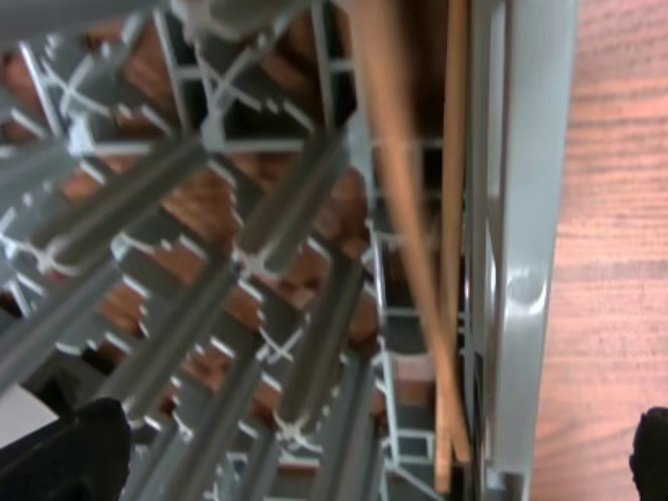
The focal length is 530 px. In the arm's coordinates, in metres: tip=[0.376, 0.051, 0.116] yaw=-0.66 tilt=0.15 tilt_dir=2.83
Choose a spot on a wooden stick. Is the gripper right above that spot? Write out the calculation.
Wooden stick: pixel (452, 148)
Spot straight below the gripper: (424, 194)
Error right in the picture ~ 0.008 m
Error up in the picture ~ 0.019 m
Picture right, in the arm's axes = (cos(yaw), sin(yaw)) = (cos(-0.66), sin(-0.66)) = (0.790, -0.613)
Picture up, in the arm's axes = (-sin(yaw), cos(yaw)) = (0.613, 0.790)
Move = error right * picture right + error up * picture up = 0.008 * (0.790, -0.613) + 0.019 * (0.613, 0.790) = (0.018, 0.010) m
Goal = tip + move = (0.376, 0.051) + (0.018, 0.010) = (0.394, 0.061) m
Distance to move = sqrt(0.018**2 + 0.010**2) = 0.021 m
Lined up (within 0.02 m)? 0.021 >= 0.02, so no
